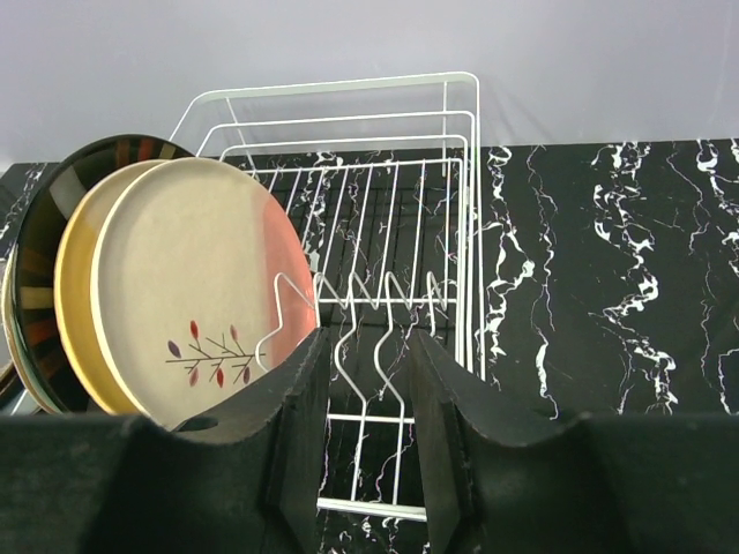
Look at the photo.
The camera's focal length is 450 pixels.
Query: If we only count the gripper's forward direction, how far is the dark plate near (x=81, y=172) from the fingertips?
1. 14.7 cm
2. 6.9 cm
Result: 1. 14.7 cm
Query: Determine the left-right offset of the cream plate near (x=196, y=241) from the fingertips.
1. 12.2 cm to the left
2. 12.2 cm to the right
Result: 1. 12.2 cm to the left
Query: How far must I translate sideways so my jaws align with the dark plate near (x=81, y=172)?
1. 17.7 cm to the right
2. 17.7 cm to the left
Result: 2. 17.7 cm to the left
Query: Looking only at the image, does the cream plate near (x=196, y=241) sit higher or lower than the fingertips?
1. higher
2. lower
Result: 1. higher
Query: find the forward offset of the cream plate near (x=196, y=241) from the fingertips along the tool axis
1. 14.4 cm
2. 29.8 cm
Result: 1. 14.4 cm
